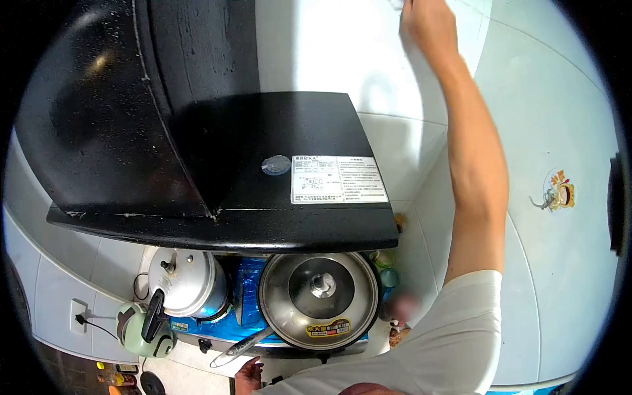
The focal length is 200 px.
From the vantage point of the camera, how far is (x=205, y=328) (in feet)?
1.683

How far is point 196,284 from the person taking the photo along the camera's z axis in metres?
0.407

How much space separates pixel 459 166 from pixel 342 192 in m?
0.175

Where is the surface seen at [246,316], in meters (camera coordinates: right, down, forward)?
(-0.224, 0.368, 0.562)

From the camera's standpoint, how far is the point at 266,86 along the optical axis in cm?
29.8

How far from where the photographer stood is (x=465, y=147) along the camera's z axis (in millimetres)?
199

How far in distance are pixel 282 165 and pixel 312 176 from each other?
0.107 ft

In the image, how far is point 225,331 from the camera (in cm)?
52.5

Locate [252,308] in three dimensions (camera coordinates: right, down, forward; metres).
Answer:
(-0.204, 0.344, 0.580)

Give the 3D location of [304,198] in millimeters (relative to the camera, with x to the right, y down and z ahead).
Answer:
(-9, -5, 174)

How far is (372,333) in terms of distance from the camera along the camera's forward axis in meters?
0.636

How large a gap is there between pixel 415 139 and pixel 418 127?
1.39 inches

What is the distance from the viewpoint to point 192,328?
0.503 m

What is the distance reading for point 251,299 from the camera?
0.600 m

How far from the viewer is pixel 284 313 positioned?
484 mm
